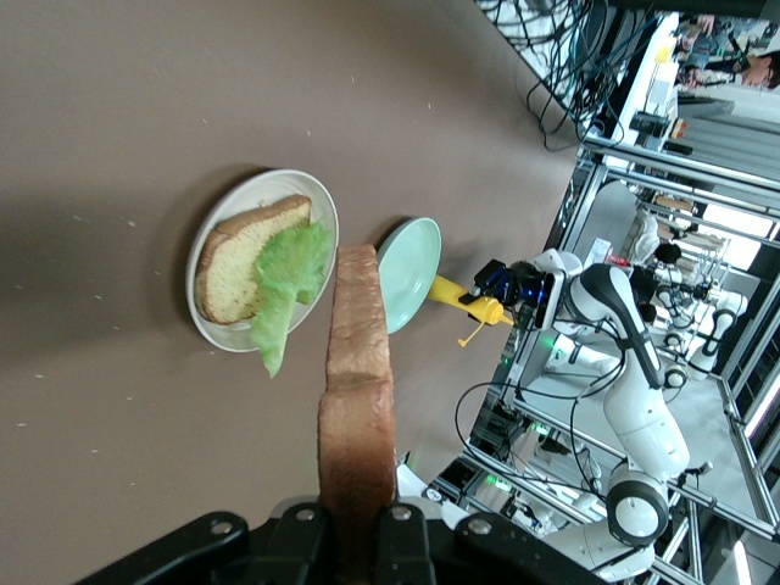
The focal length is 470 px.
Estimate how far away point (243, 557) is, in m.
0.11
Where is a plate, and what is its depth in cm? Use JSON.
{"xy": [263, 189], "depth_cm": 45.1}
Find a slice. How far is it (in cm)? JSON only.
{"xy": [226, 280], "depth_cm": 44.0}
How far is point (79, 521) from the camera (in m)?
0.44
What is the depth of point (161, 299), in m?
0.42
